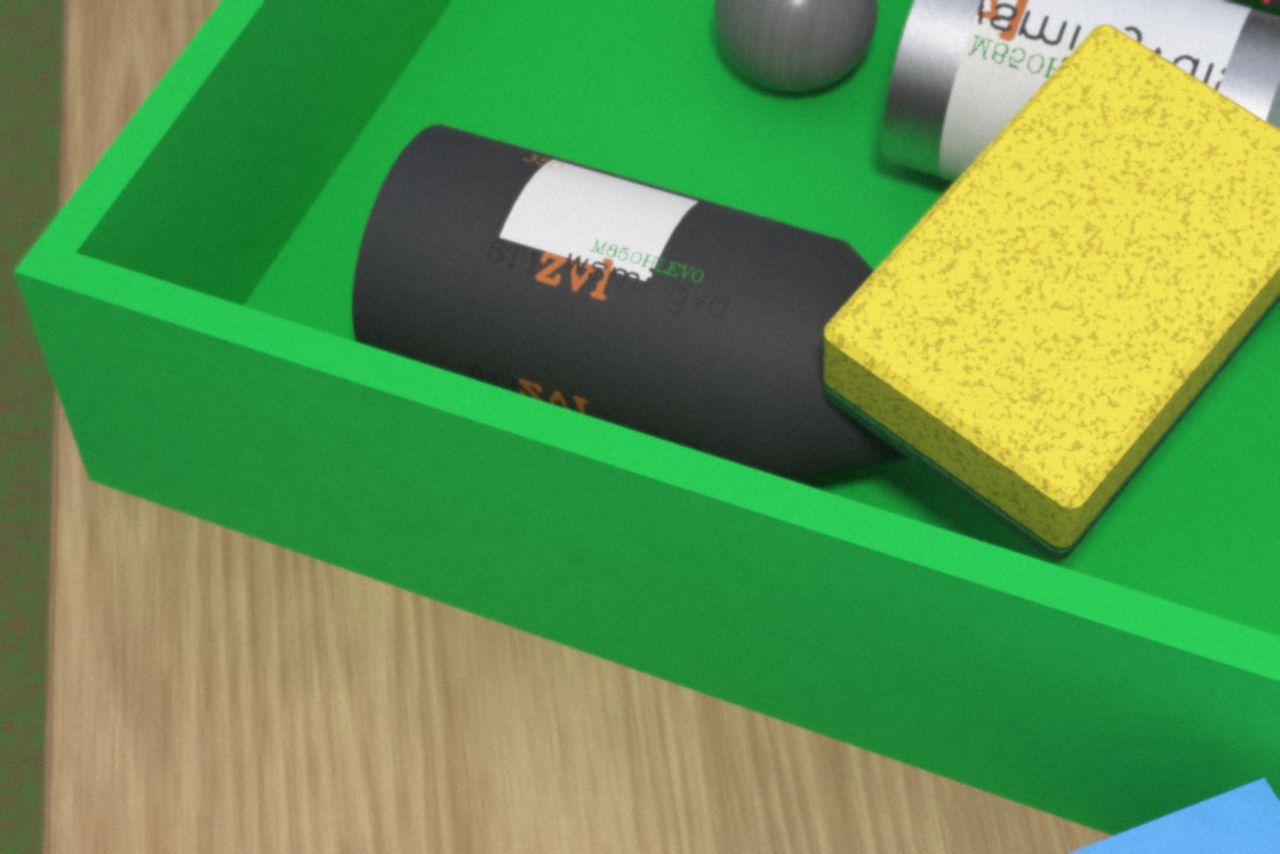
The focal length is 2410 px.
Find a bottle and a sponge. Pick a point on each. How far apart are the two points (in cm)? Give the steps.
Bottle: at (613, 301), depth ≈ 52.7 cm
Sponge: at (1069, 292), depth ≈ 49.2 cm
Gap in the image plane ≈ 9.4 cm
Depth gap = 52.7 - 49.2 = 3.5 cm
Straight-line distance = sqrt(gap in the image plane^2 + depth gap^2) = sqrt(9.4^2 + 3.5^2) = 10.0 cm
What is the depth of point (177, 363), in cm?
51.5
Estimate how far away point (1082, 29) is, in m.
0.565
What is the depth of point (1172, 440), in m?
0.566
